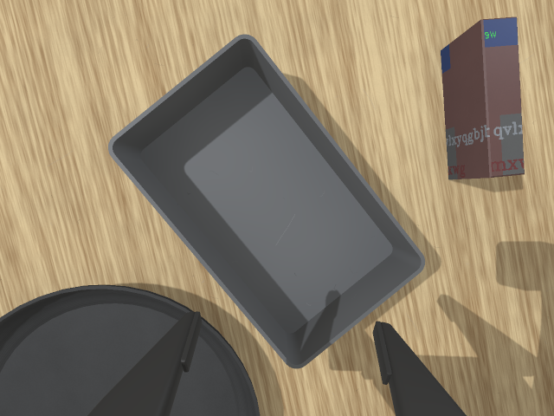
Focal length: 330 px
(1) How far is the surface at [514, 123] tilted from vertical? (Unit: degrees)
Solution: 90°
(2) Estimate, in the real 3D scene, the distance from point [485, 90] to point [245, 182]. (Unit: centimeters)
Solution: 14.4 cm
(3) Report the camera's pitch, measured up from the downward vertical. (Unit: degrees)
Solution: 4°
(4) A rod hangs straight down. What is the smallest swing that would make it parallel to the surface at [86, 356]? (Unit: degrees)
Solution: 90°
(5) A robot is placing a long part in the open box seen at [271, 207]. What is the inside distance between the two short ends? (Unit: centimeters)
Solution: 15.3 cm
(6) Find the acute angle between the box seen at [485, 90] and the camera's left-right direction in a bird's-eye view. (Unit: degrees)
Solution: 85°
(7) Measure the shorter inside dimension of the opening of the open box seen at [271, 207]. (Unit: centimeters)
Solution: 9.1 cm
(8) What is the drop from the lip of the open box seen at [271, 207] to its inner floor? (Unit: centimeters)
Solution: 4.0 cm
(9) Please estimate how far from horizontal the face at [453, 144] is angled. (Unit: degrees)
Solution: 90°
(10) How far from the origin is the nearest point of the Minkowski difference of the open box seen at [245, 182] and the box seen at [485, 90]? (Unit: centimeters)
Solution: 5.4 cm
